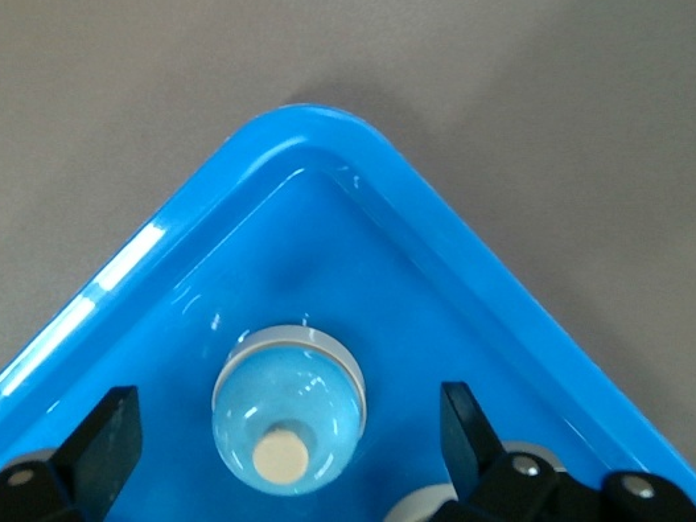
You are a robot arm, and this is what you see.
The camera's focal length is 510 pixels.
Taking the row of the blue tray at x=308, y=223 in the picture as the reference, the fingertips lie below it.
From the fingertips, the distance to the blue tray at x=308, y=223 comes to 65 mm.
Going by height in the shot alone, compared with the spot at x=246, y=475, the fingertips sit higher.
